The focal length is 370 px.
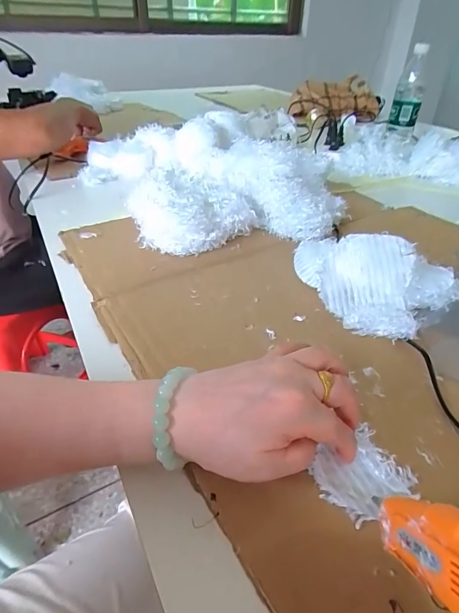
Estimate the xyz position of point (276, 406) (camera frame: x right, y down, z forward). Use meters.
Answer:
(0.027, 0.058, 0.216)

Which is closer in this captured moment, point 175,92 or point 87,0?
point 175,92

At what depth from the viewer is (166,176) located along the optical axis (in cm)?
51.7

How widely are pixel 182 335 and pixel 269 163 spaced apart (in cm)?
33.1

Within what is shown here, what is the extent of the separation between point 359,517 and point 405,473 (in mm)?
49

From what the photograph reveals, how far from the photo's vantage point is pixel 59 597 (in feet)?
1.181

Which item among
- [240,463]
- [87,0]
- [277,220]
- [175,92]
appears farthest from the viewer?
[87,0]

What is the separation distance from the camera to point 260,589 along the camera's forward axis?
0.686 ft

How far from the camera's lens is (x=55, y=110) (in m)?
0.861

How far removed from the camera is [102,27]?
2174 mm

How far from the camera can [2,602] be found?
35.1cm

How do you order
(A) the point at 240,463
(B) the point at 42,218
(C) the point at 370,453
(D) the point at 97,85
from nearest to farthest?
(A) the point at 240,463 < (C) the point at 370,453 < (B) the point at 42,218 < (D) the point at 97,85

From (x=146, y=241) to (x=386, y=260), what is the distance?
0.994ft

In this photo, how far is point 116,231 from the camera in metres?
0.556

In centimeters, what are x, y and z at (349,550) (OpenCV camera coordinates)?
(7.1, 14.4, 22.1)

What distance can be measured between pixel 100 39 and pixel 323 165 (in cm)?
217.9

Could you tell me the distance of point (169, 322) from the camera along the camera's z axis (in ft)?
1.310

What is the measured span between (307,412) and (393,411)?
0.126 metres

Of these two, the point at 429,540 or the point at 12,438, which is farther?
the point at 12,438

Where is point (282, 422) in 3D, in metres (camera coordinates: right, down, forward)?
(0.030, 0.065, 0.210)

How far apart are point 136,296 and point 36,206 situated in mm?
408

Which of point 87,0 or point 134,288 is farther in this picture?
point 87,0

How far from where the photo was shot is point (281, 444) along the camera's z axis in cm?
21.6
